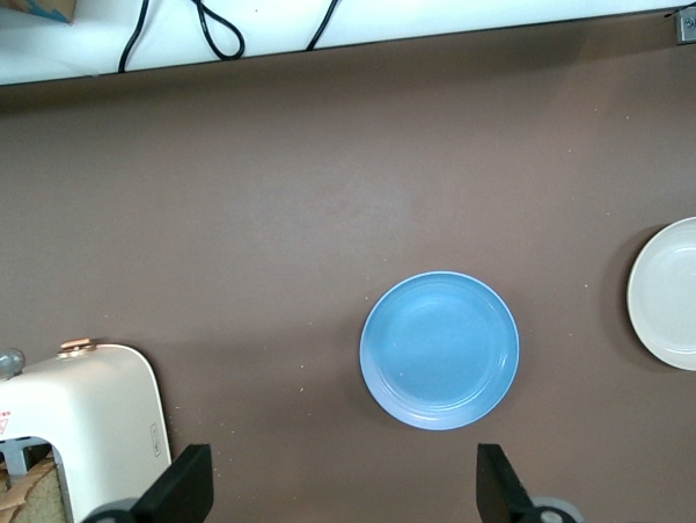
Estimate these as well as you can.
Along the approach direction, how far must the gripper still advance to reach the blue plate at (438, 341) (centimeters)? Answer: 40.2 centimeters along the approach axis.
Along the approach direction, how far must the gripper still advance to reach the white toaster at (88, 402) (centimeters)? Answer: 24.9 centimeters along the approach axis.
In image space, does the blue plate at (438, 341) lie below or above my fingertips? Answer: In the image, the blue plate at (438, 341) is above the fingertips.
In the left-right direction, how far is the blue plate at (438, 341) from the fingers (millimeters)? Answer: Should be 90 millimeters to the right.
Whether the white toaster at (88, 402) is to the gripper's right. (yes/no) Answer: no
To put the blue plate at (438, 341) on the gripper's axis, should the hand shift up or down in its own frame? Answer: To aim directly at the blue plate at (438, 341), the end effector must shift, in its own frame, down.
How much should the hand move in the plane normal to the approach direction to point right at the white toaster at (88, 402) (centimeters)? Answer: It's 25.9 centimeters to the left and 7.2 centimeters down in the gripper's frame.
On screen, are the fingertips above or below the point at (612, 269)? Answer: The fingertips appear below the point at (612, 269) in the camera image.
